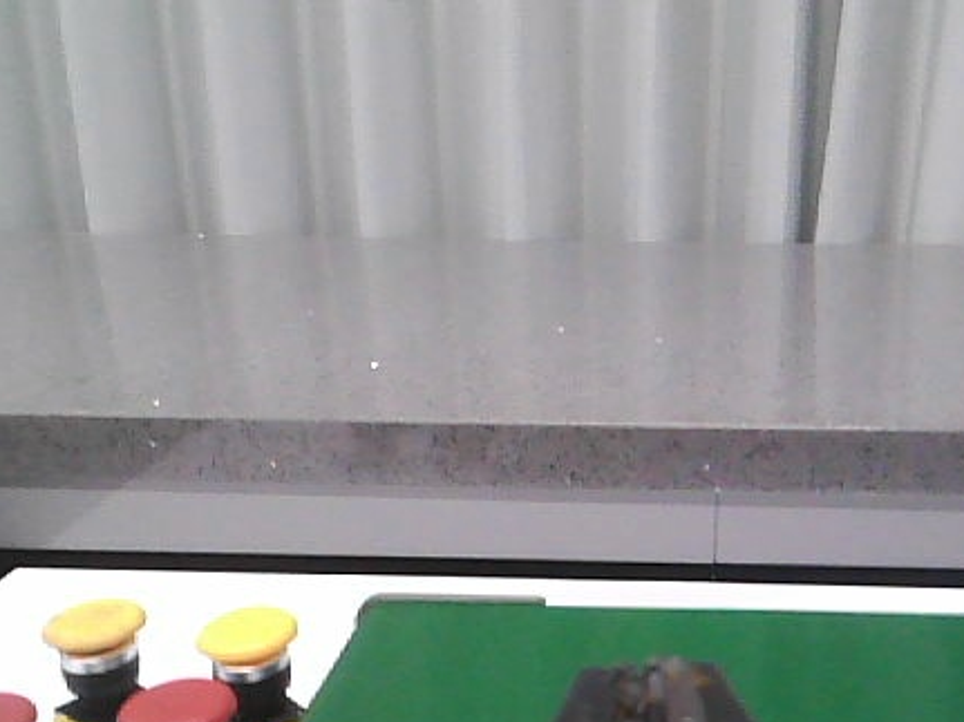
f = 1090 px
To push the yellow button at (251,635) aside, should the gripper travel along the right or left part of the frame?
Left.
Hooking the yellow button at (251,635) and towing it rightward across the picture would take it which way, toward the centre or away from the centre?
Toward the centre.
